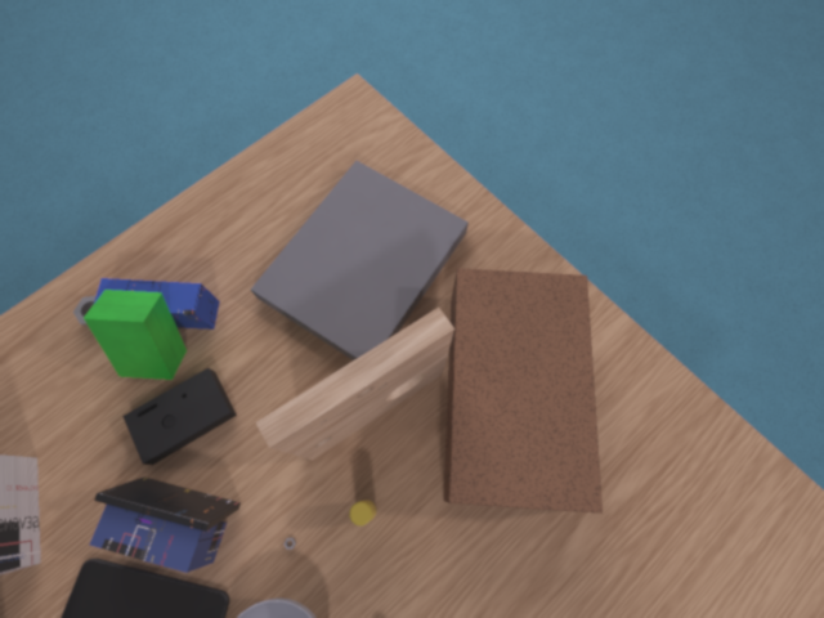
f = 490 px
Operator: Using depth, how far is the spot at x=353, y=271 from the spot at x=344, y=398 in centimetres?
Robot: 21
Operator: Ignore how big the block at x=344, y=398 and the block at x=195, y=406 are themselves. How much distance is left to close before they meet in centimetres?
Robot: 8
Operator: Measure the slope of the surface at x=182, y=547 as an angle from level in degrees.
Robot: 0
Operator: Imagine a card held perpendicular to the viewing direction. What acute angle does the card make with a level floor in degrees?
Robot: 20
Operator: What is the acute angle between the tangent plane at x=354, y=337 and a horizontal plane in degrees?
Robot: 0
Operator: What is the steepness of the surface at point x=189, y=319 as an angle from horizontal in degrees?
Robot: 90
